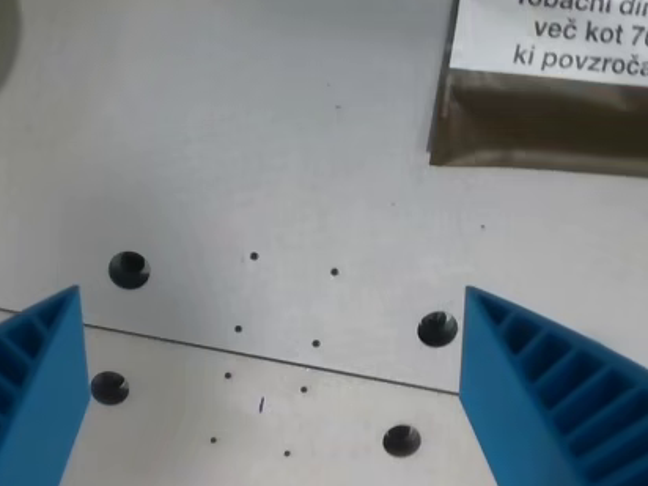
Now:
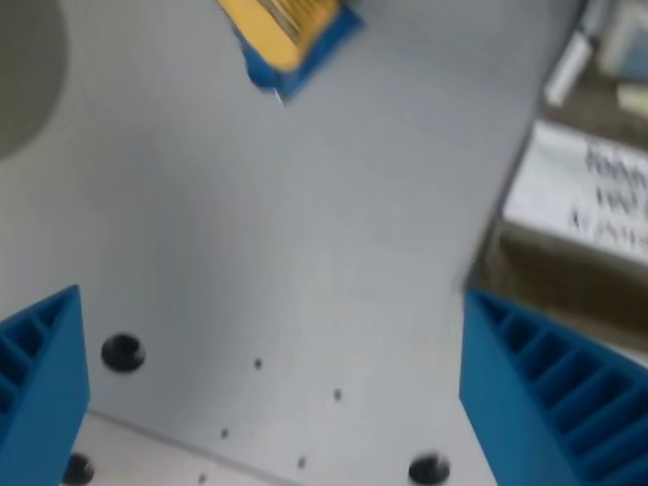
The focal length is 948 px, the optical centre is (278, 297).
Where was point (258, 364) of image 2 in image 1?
[254, 257]
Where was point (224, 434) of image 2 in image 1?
[237, 329]
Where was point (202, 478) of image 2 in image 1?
[227, 375]
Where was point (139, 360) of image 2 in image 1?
[146, 276]
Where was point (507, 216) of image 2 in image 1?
[453, 65]
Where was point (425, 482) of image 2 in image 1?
[436, 342]
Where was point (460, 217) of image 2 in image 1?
[410, 77]
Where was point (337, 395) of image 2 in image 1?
[334, 273]
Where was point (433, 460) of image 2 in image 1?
[440, 320]
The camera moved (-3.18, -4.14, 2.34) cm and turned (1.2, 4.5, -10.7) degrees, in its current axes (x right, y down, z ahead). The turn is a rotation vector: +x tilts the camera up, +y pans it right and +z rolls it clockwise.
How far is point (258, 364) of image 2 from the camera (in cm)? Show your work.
Same point in image 1: (254, 257)
Lens distortion: small
With the camera's turn undone = (254, 257) rotated by (-1.2, -4.5, 10.7) degrees = (186, 266)
Shift in y = 266 − 364 = -98 px
Pixels from centre = 266 − 297 = -31 px
Depth = (focal length × move down − pixels from centre × move ahead) / shift = (948 × (-4.14) − (-31) × 2.34) / (-98) = (-3924.72 − (-72.54)) / (-98) = -3852.18 / (-98) = 39.3 cm
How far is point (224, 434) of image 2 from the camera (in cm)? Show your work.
Same point in image 1: (237, 329)
Lens distortion: small
With the camera's turn undone = (237, 329) rotated by (-1.2, -4.5, 10.7) degrees = (155, 334)
Shift in y = 334 − 434 = -100 px
Pixels from centre = 334 − 297 = 37 px
Depth = (focal length × move down − pixels from centre × move ahead) / shift = (948 × (-4.14) − 37 × 2.34) / (-100) = (-3924.72 − 86.58) / (-100) = -4011.3 / (-100) = 40.1 cm
